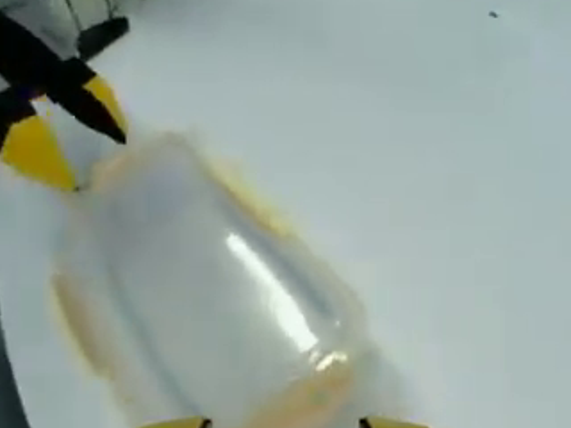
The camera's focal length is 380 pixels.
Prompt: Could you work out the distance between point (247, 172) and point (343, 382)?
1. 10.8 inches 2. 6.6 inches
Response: 2

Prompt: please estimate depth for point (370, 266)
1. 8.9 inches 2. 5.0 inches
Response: 1

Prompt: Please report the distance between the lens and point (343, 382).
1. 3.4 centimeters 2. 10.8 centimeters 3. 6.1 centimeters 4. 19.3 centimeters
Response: 4

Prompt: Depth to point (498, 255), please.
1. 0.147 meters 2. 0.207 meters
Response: 2

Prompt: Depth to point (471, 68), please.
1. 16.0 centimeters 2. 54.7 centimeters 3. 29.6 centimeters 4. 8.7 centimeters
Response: 3

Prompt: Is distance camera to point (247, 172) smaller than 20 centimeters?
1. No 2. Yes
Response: 1

